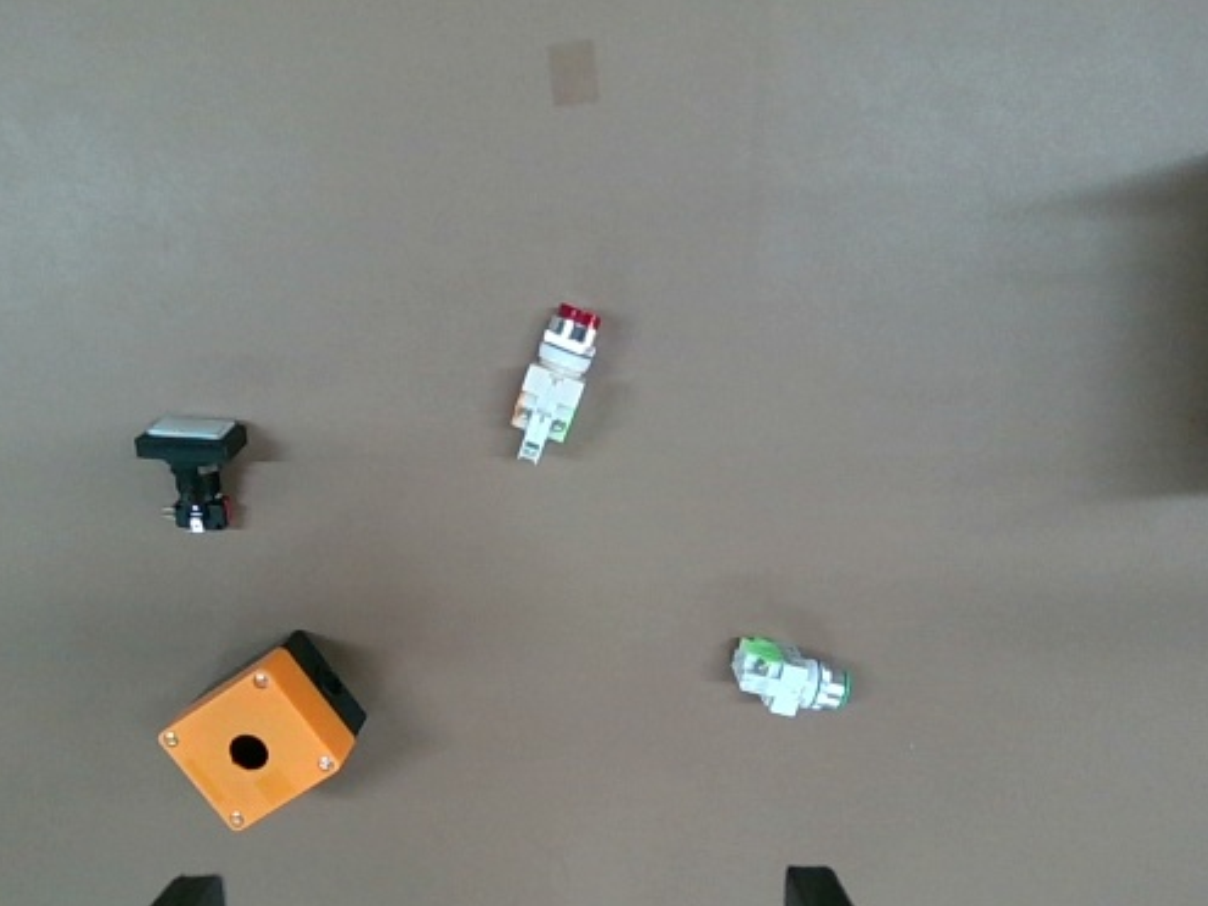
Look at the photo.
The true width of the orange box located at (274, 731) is 9.6 cm.
